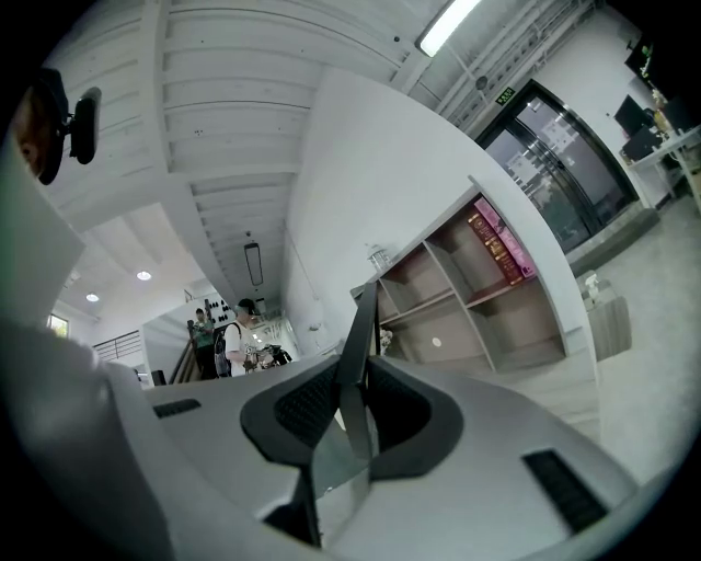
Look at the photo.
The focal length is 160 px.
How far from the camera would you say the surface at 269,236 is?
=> 96.5 inches
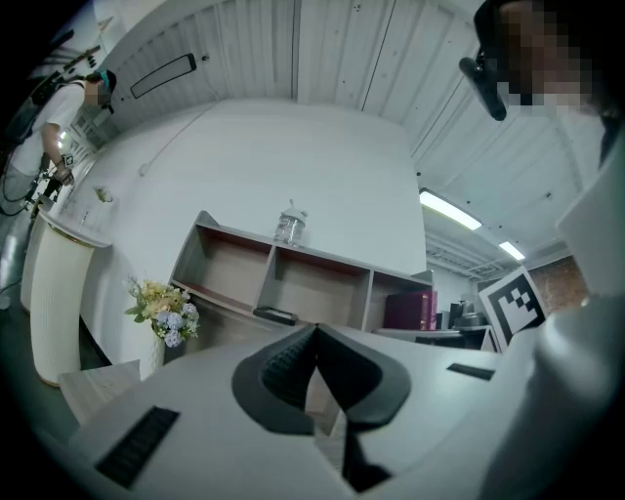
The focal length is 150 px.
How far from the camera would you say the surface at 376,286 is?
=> 21.5 inches
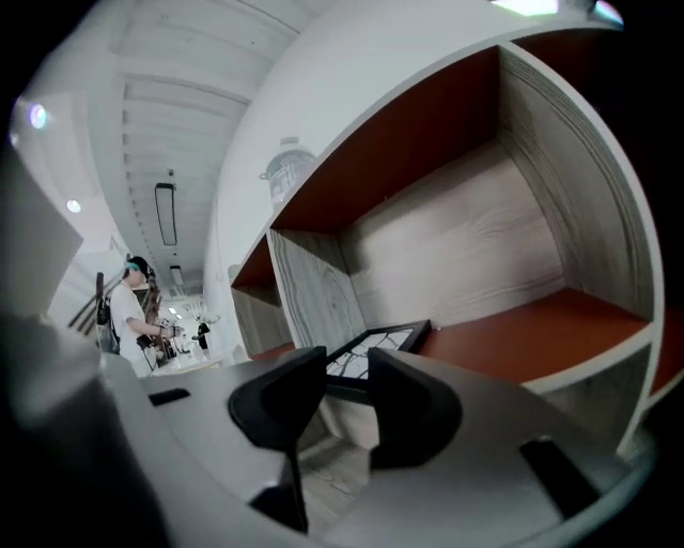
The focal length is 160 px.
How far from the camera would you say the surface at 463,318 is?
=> 7.0 inches
